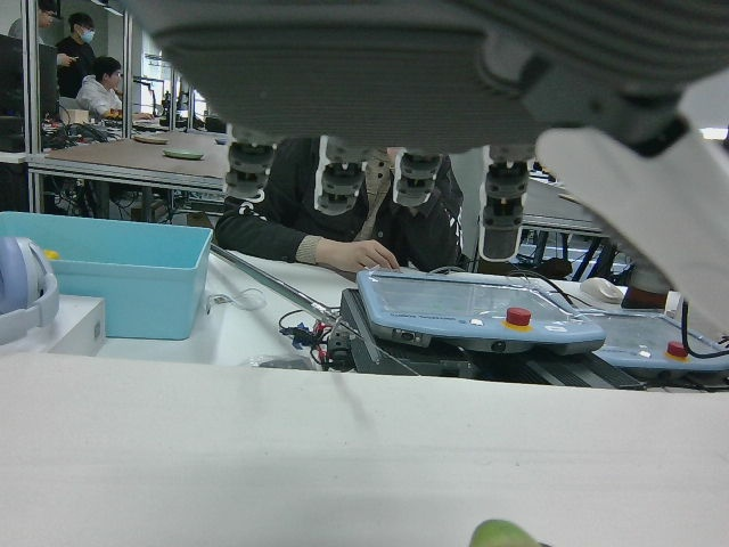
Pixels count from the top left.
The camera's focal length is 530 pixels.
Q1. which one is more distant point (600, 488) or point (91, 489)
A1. Point (600, 488)

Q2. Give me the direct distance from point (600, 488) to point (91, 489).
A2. 34.7 centimeters

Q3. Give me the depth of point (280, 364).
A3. 63.5 centimeters

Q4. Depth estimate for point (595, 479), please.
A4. 39.6 centimeters

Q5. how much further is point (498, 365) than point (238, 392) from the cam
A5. 21.0 centimeters

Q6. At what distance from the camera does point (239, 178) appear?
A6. 20.9 centimeters

